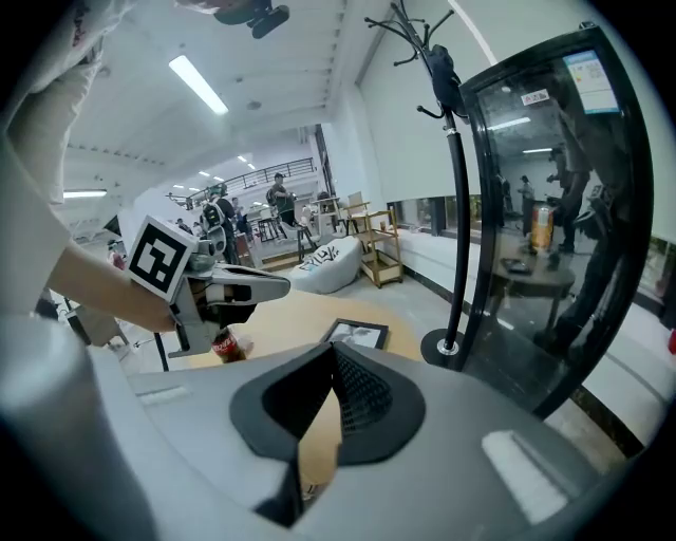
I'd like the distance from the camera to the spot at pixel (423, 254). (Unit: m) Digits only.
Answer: 1.27
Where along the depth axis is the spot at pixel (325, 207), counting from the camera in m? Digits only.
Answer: 3.37
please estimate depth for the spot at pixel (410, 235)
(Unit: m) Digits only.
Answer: 1.61
